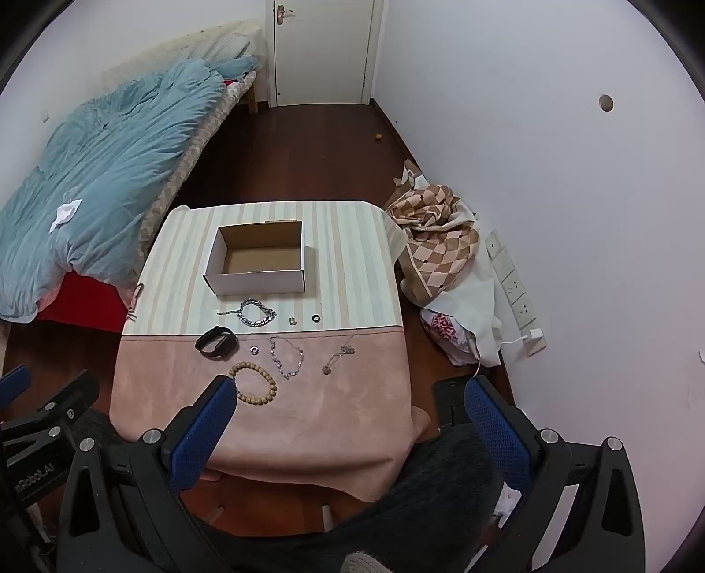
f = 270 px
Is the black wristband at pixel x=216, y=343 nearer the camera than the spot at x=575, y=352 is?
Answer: yes
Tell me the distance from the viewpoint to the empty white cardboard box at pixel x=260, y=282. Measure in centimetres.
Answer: 46.1 centimetres
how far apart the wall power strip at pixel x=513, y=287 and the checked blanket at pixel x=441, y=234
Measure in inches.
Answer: 12.7 inches
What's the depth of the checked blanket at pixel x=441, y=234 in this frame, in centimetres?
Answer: 92.6 centimetres
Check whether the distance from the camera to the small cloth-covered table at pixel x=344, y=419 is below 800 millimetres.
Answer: yes
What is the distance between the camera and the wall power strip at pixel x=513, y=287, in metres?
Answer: 0.774 metres
